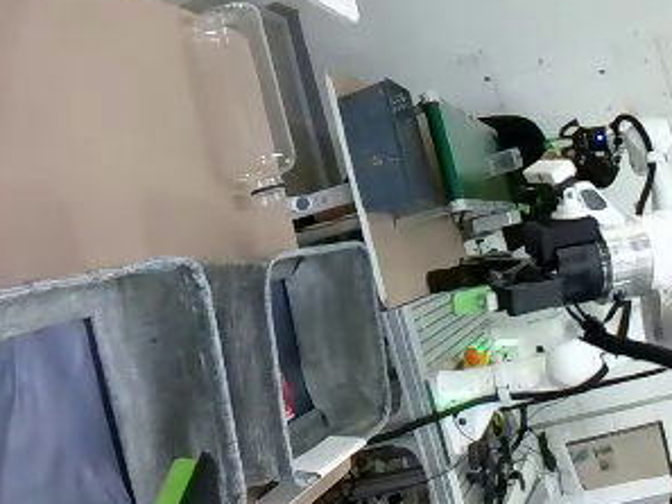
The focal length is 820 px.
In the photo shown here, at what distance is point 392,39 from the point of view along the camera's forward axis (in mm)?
3629

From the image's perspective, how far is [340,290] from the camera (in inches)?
39.03

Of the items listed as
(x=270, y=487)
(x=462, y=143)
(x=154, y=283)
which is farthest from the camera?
(x=462, y=143)

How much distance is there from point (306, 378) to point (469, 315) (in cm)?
162.8

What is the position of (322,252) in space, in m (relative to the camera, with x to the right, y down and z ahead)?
(-0.016, 0.000, 0.969)

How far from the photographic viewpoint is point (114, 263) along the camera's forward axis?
71.1cm

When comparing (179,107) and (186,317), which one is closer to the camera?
(186,317)

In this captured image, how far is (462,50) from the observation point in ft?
11.543

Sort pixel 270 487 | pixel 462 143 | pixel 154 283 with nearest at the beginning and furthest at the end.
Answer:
pixel 154 283, pixel 270 487, pixel 462 143

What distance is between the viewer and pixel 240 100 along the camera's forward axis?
102.7 cm

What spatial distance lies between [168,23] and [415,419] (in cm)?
125.8

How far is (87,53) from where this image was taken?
74.0 centimetres

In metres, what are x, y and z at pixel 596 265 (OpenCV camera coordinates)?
(0.249, 0.012, 0.760)

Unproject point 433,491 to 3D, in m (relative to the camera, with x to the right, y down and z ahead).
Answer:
(0.236, 0.591, 1.955)

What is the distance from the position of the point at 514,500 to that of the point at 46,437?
1.958 metres

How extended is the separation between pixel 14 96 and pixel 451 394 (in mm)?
1549

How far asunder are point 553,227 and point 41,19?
0.517m

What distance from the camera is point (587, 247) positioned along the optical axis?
76.4cm

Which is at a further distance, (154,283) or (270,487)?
(270,487)

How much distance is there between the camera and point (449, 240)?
2.543 m

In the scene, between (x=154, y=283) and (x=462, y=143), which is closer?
(x=154, y=283)

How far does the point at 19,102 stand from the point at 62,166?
0.221ft

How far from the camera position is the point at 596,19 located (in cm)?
328.6
